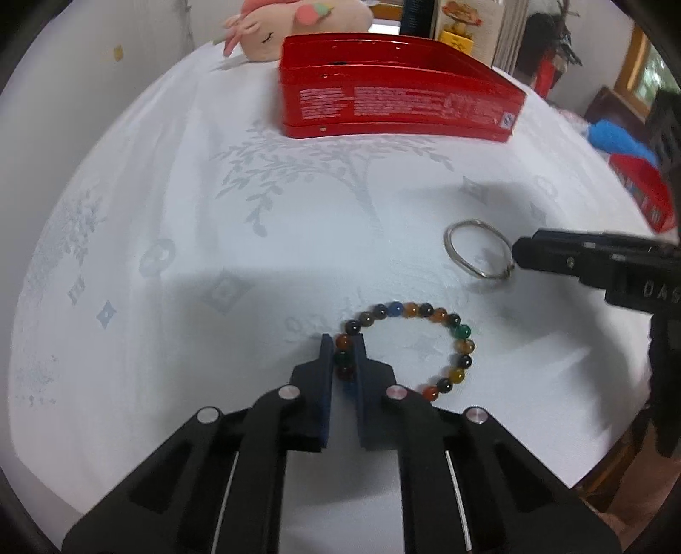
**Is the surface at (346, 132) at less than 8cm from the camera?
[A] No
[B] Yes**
A

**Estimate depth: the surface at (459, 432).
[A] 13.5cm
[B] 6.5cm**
B

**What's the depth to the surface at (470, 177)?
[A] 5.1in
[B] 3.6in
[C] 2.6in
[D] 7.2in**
D

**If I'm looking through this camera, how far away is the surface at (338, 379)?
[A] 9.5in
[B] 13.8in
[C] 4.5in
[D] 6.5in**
C

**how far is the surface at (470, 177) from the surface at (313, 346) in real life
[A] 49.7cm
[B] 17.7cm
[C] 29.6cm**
B

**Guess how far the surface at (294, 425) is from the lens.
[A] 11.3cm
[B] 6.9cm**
B

